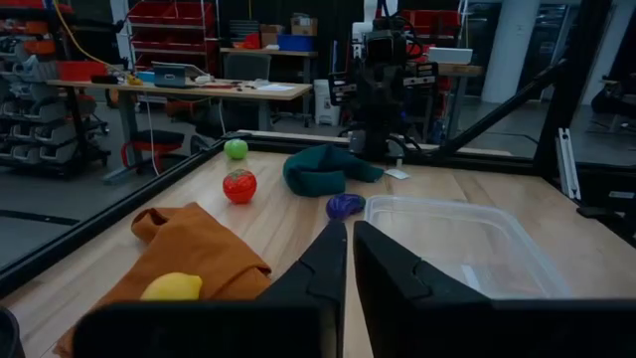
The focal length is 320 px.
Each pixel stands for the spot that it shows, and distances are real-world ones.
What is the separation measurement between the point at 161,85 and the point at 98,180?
3.715 ft

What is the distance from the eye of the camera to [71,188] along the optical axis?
101.73 inches

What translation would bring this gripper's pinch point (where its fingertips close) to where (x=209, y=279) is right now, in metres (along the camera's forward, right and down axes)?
(0.214, -0.122, 0.079)

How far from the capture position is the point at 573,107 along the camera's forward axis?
2.060ft

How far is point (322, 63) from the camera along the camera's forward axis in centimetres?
476.9

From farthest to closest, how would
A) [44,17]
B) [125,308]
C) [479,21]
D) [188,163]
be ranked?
[479,21] > [44,17] > [188,163] > [125,308]

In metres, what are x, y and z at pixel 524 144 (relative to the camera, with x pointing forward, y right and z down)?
(3.991, 2.554, -0.471)

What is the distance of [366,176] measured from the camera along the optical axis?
0.629 m

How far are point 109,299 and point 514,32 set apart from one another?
19.502ft

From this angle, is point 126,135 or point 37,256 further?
point 126,135

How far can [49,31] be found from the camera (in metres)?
2.385

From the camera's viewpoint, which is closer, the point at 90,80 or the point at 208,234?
the point at 208,234

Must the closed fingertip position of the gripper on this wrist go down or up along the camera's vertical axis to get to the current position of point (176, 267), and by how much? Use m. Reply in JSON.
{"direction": "down", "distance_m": 0.069}

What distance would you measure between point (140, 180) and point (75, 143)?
0.665m

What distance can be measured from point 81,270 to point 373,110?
571mm

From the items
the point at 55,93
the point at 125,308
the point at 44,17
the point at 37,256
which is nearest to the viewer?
the point at 125,308

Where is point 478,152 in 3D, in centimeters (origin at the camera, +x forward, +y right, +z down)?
(78.0, 38.6, -7.2)

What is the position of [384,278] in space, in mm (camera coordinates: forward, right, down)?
(71, 14, 21)

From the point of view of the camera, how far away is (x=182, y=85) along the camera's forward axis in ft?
7.486

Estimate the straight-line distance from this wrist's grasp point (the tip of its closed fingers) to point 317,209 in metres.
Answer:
0.410

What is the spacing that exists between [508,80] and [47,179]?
593.6 centimetres

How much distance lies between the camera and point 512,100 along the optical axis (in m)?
0.658

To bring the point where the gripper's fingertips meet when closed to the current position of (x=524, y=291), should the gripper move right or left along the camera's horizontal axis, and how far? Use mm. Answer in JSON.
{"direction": "right", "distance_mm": 218}

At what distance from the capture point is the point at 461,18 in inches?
134.53

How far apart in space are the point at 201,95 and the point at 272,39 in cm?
294.7

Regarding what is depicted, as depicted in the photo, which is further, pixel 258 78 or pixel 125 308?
pixel 258 78

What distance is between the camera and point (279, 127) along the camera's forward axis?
4.724m
